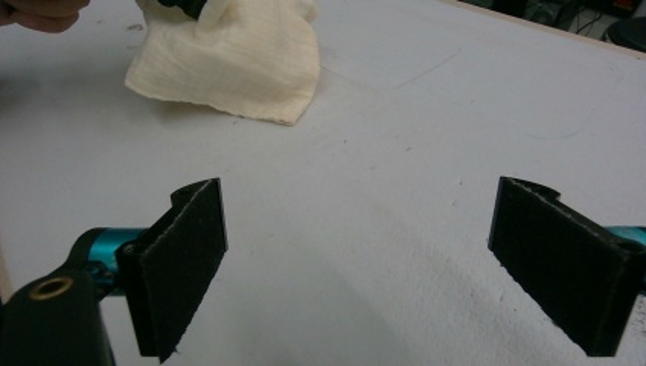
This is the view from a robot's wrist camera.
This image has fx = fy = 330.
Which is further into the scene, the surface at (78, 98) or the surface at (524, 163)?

the surface at (78, 98)

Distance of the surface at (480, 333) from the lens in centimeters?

14.3 cm

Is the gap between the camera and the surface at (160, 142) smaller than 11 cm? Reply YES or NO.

NO

